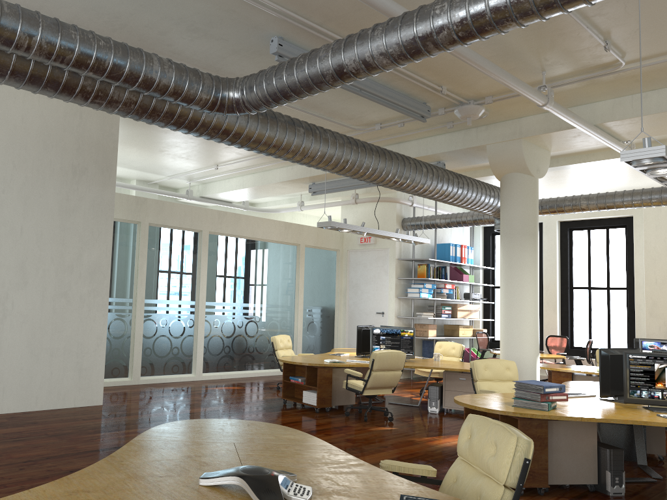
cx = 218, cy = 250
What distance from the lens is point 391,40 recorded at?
4.07 metres

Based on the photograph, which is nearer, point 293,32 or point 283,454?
point 283,454

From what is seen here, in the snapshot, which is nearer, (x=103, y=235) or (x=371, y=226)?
(x=103, y=235)

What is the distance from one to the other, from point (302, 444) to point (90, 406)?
5452 mm

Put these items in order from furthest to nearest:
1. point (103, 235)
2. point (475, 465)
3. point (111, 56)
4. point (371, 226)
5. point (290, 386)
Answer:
point (371, 226) → point (290, 386) → point (103, 235) → point (111, 56) → point (475, 465)

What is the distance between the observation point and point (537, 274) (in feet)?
27.8

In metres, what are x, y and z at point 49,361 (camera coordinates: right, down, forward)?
(-2.36, 1.56, 8.06)

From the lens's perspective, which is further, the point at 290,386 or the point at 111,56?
the point at 290,386

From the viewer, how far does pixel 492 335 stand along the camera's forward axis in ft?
51.0

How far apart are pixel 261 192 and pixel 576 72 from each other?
288 inches

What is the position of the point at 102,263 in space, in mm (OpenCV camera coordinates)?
(-1729, 200, 8647)

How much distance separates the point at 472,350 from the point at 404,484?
13.5 metres

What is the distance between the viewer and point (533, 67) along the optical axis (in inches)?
261

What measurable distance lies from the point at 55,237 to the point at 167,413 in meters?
2.94

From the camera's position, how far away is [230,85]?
5334mm

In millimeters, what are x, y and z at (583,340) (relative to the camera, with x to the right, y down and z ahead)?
(12051, 2998, 19062)

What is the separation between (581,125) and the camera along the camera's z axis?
7.33 meters

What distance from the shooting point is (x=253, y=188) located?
507 inches

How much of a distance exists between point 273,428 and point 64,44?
321cm

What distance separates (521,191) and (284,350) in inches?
191

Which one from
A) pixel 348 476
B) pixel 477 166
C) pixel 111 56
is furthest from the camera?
pixel 477 166

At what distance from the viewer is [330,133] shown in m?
7.11

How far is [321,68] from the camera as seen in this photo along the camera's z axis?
15.0 ft
